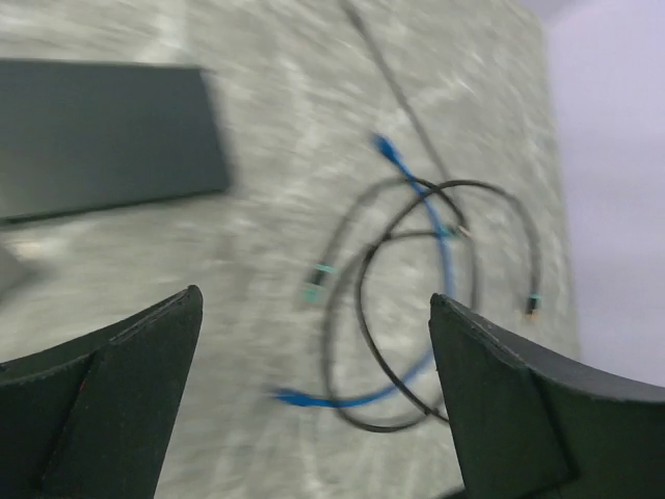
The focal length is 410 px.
Of the two, pixel (417, 445) and the switch at (104, 135), the farther is pixel (417, 445).
Of the two, pixel (267, 311) and pixel (580, 34), the farther is pixel (580, 34).
Of the two, pixel (299, 384) and pixel (473, 327), the farther is pixel (299, 384).
Of the two, pixel (174, 308) and pixel (479, 477), the farther is pixel (174, 308).
